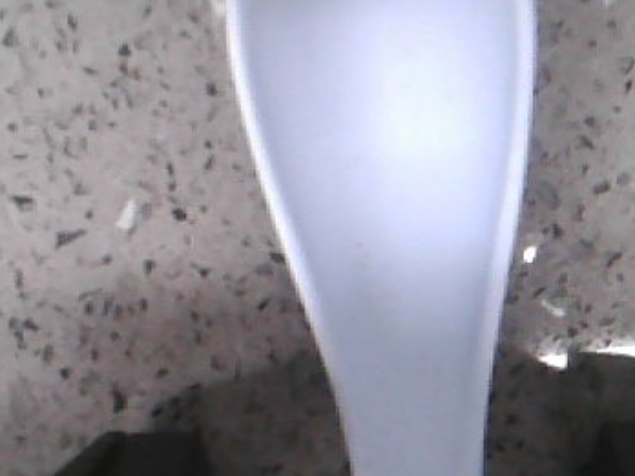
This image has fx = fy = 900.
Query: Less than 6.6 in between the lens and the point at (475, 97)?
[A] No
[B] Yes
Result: [B] Yes
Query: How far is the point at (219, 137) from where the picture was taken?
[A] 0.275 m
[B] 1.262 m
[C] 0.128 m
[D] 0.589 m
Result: [C] 0.128 m
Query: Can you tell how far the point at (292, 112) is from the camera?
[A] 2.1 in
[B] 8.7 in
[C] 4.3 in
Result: [C] 4.3 in
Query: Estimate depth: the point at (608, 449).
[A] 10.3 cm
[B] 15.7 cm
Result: [A] 10.3 cm
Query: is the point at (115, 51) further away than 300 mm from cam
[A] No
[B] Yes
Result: [A] No
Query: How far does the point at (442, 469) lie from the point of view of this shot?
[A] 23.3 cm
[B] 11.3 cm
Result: [B] 11.3 cm
